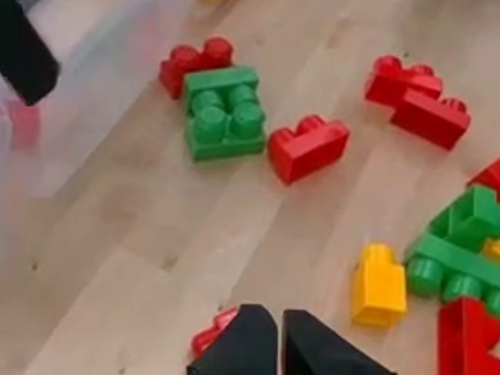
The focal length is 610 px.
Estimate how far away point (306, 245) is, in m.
0.481
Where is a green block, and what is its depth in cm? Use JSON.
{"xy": [448, 269], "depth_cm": 45.4}
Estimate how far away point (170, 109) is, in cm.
53.1
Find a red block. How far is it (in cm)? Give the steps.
Location: (469, 327)
Edges: (439, 346), (495, 344)
Size in pixels = √((495 − 439)² + (346 − 344)²) = 56 px
Real size ≈ 3.9 cm
Distance = focal length × real size / size in pixels = 610 × 3.9 / 56 = 42.5 cm
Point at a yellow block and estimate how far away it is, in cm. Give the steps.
Location: (377, 288)
Edges: (378, 245), (378, 325)
Size in pixels = 325 − 245 = 80 px
Real size ≈ 5.9 cm
Distance = focal length × real size / size in pixels = 610 × 5.9 / 80 = 45.0 cm
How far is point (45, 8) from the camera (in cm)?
56.8
